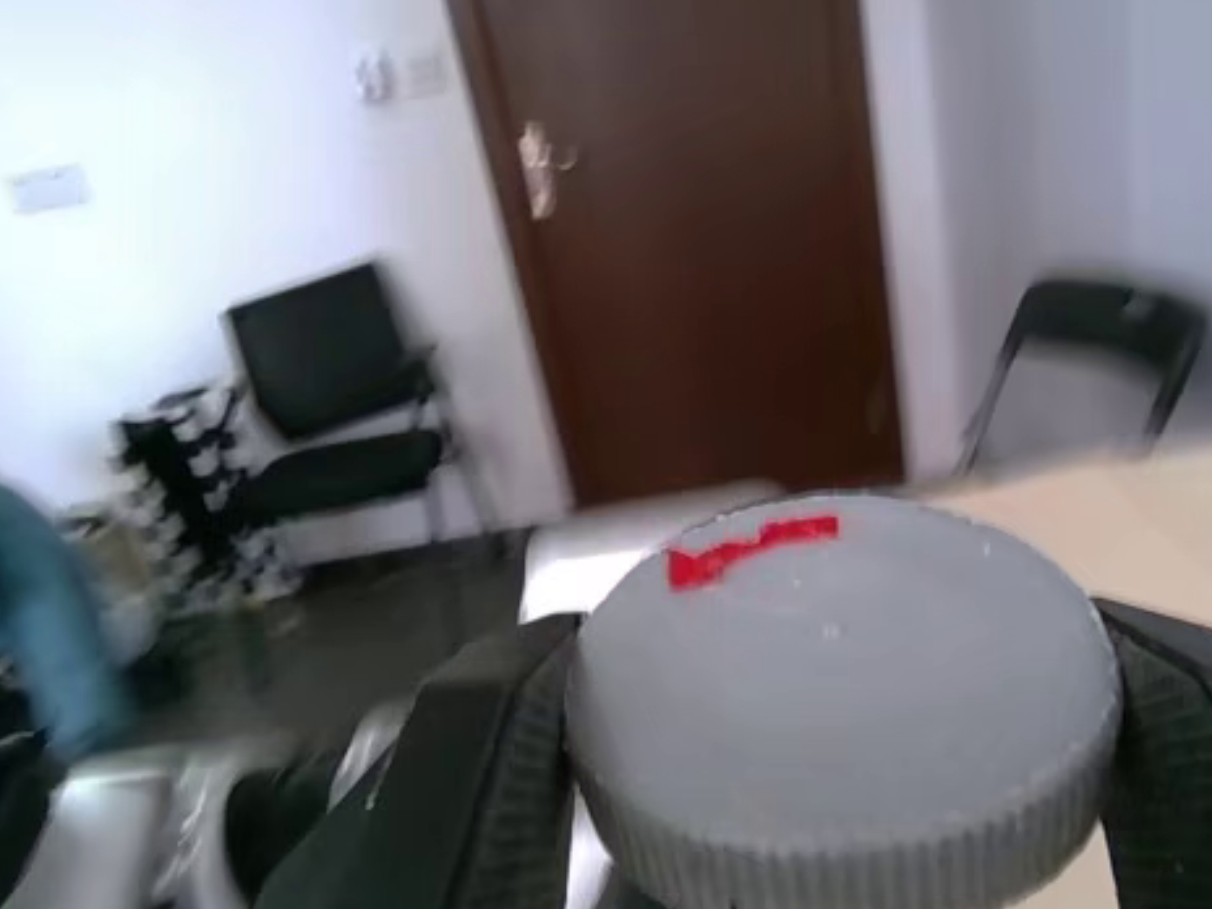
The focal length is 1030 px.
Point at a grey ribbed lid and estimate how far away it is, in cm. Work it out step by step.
Position in the image: (845, 735)
Opposite edges: (568, 717), (1116, 717)
Span in pixels = 1116 − 568 = 548 px
Actual span ≈ 4.7 cm
Depth = focal length × actual span / span in pixels = 1030 × 4.7 / 548 = 8.8 cm
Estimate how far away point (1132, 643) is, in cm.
9.0
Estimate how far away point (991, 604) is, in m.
0.096
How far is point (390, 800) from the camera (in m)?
0.068
